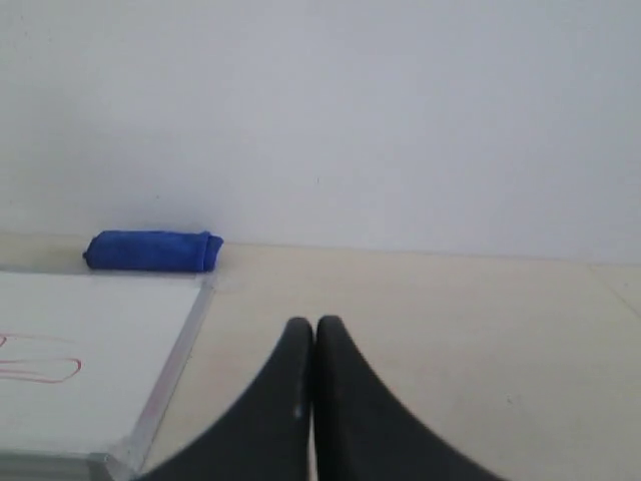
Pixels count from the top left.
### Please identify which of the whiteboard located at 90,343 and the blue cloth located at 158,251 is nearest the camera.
whiteboard

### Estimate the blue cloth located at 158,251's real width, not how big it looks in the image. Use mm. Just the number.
52

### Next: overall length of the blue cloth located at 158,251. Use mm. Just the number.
158

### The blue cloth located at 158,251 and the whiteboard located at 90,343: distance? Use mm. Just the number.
156

